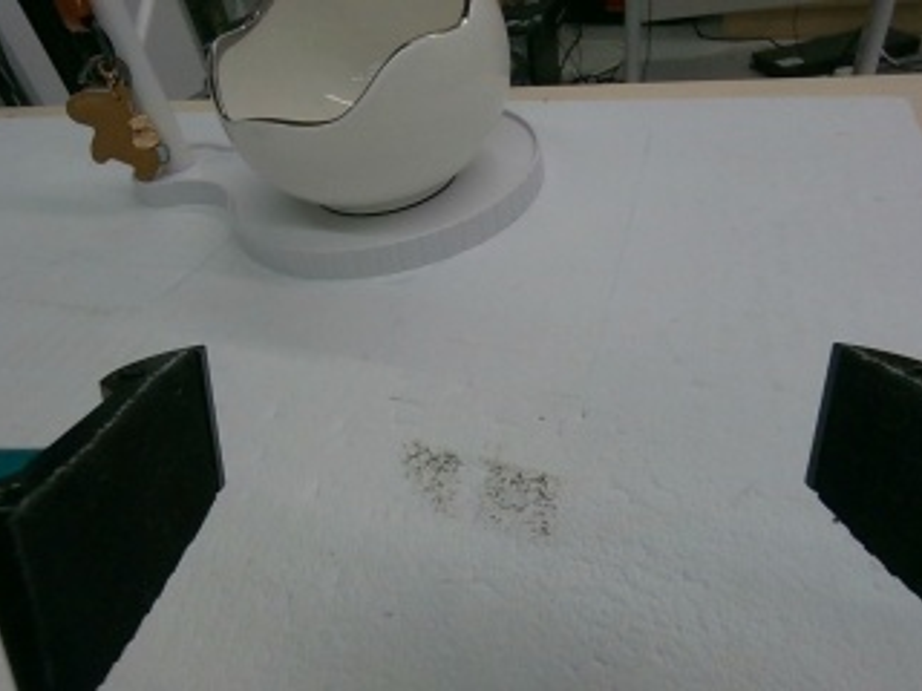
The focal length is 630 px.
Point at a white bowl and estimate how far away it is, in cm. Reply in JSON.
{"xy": [327, 64], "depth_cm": 32.5}
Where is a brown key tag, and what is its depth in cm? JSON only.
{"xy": [125, 139], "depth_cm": 35.7}
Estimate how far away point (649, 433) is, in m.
0.191
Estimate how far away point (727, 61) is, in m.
2.035
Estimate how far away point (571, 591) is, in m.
0.158
